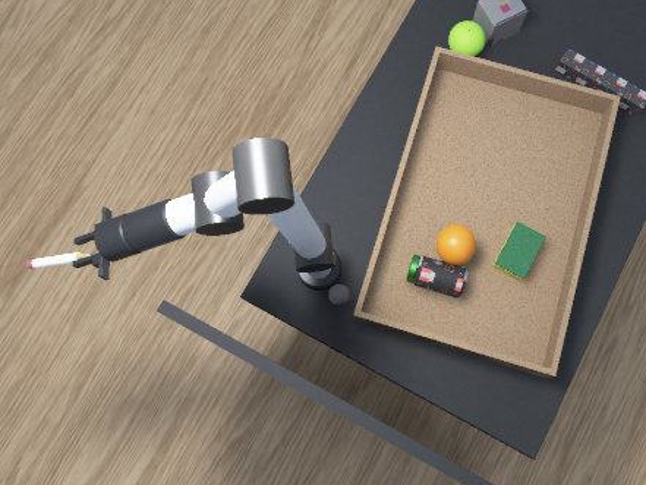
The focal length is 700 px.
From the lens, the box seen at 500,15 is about 4.8ft away.
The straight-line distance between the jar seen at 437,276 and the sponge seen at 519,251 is 0.6ft.
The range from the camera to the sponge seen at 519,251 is 4.6ft.
